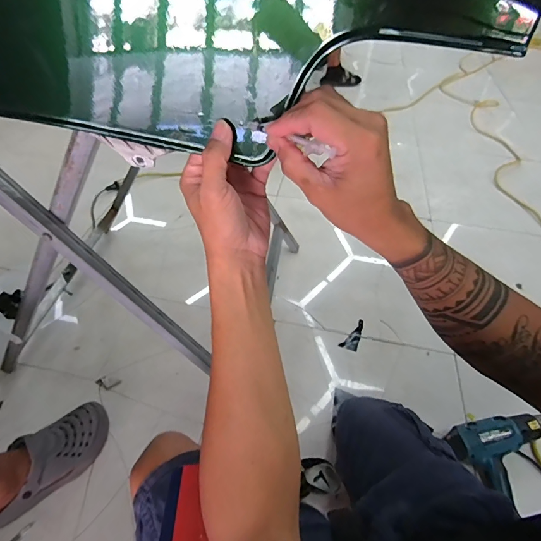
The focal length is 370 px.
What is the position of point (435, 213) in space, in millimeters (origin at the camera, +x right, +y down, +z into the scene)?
(663, -230, 1471)

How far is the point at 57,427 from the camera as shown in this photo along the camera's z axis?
2.495 feet

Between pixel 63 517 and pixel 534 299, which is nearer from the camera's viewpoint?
pixel 63 517

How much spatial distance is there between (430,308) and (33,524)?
2.698ft

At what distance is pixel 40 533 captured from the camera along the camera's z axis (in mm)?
677

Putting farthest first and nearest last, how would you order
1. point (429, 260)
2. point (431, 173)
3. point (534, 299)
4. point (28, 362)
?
point (431, 173), point (534, 299), point (28, 362), point (429, 260)

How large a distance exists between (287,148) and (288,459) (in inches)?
9.40

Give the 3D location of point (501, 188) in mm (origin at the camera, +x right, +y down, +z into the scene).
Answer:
(996, -353, 1575)

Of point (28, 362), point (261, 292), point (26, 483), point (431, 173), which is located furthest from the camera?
point (431, 173)

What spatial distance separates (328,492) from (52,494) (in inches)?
21.72

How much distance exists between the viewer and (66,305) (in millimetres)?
972

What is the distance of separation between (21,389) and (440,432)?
998 mm

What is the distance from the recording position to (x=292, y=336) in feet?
3.281

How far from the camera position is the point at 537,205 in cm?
149.8

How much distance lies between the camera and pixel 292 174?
0.263m

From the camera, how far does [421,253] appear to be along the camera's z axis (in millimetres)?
288

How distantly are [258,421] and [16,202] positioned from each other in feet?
1.336

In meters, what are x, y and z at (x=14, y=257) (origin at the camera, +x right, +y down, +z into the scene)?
(-0.822, -0.042, 1.172)

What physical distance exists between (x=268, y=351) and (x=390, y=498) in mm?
359

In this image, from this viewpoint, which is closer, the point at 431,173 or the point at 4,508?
the point at 4,508

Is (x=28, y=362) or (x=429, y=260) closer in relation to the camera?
(x=429, y=260)

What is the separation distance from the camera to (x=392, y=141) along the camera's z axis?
202.7cm

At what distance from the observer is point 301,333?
3.312 ft
